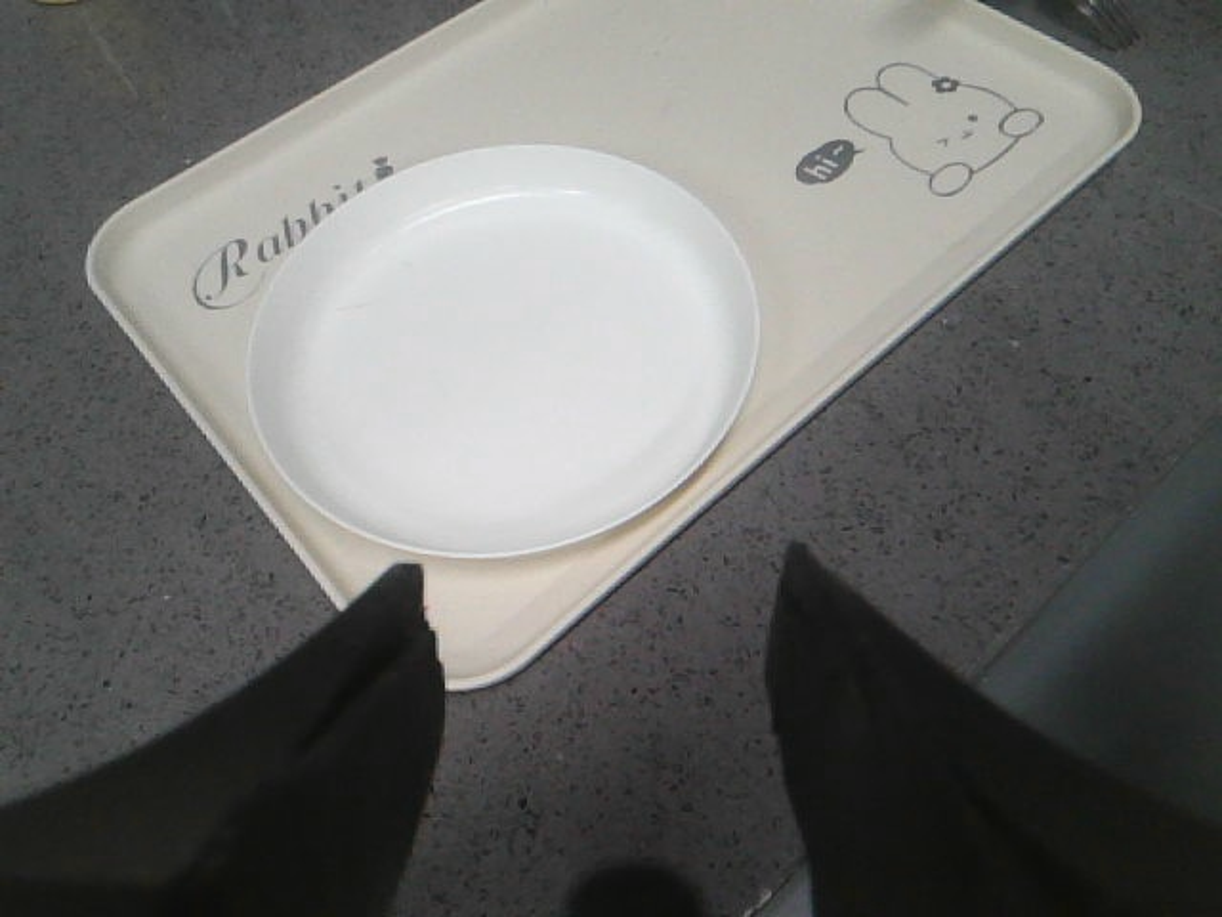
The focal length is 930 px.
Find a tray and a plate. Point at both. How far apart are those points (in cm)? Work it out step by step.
Tray: at (875, 144), depth ≈ 40.1 cm
Plate: at (503, 352), depth ≈ 35.3 cm
Offset in the image plane ≈ 17.9 cm
Depth offset = 40.1 - 35.3 = 4.8 cm
Straight-line distance = √(offset in the image plane² + depth offset²) = √(17.9² + 4.8²) = 18.5 cm
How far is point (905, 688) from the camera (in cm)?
8.6
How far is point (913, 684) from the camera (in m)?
0.087
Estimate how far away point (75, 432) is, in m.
0.350
